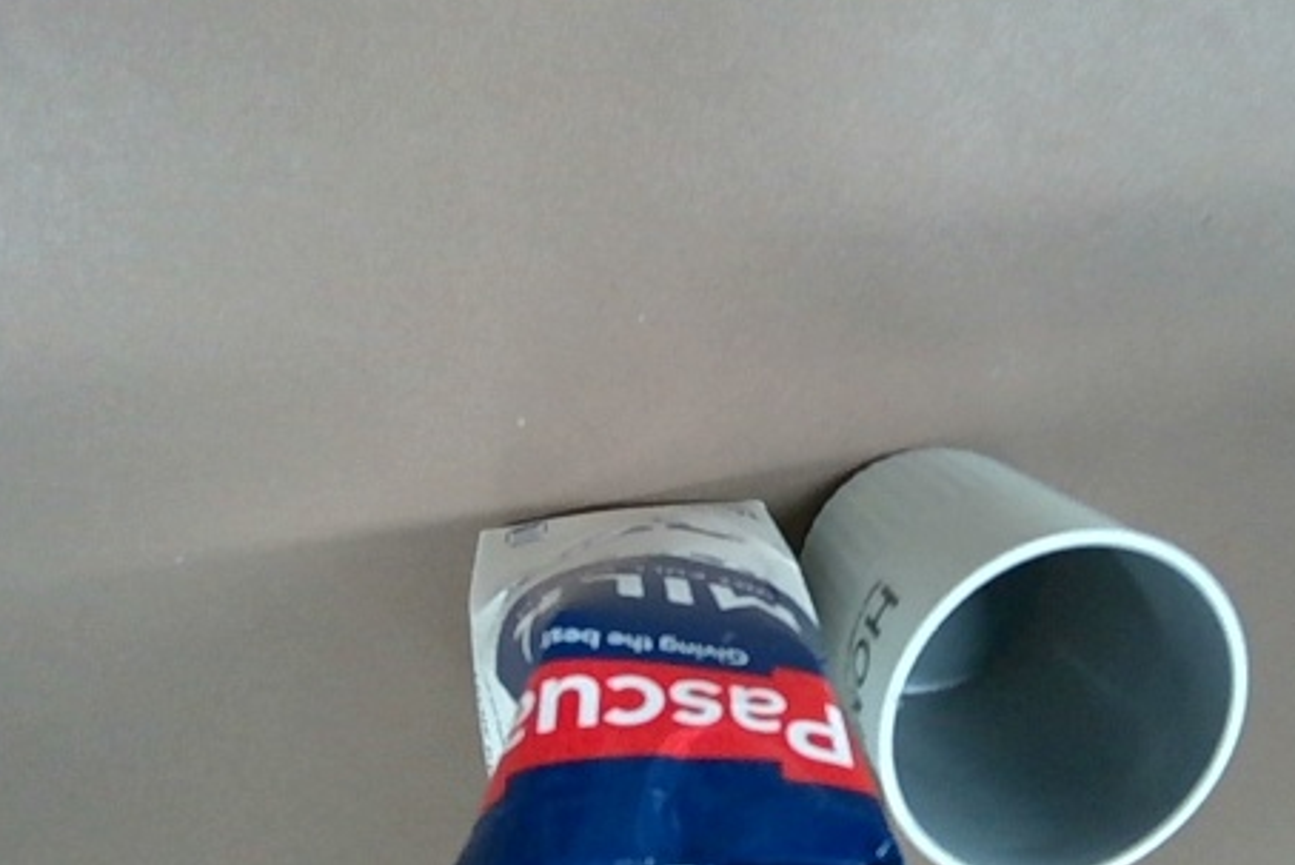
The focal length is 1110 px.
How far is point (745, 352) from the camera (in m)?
0.292
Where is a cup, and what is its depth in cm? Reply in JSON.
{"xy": [1036, 663], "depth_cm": 31.5}
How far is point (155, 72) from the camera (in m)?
0.247
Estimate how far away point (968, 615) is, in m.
0.323
